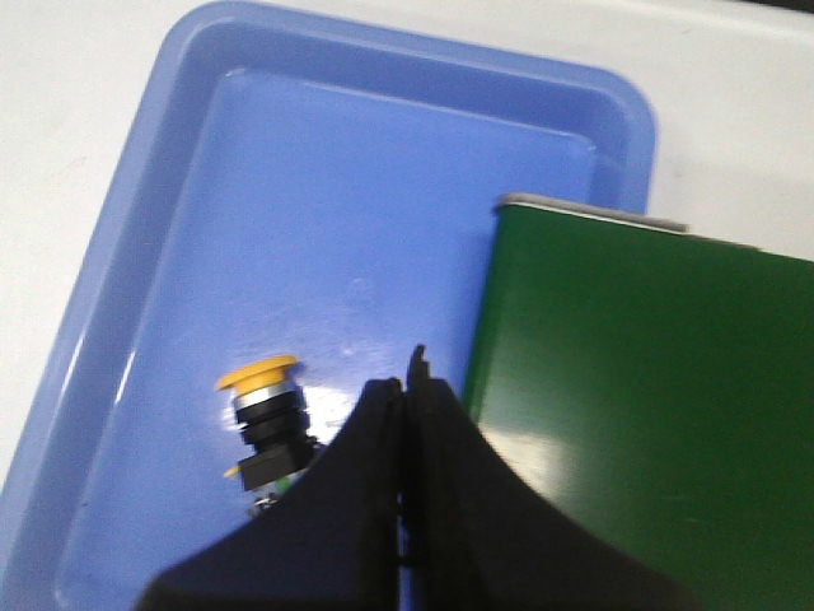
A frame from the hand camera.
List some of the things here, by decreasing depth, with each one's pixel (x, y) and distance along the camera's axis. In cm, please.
1. blue plastic tray: [322, 191]; 33.8 cm
2. dark green box: [655, 385]; 25.1 cm

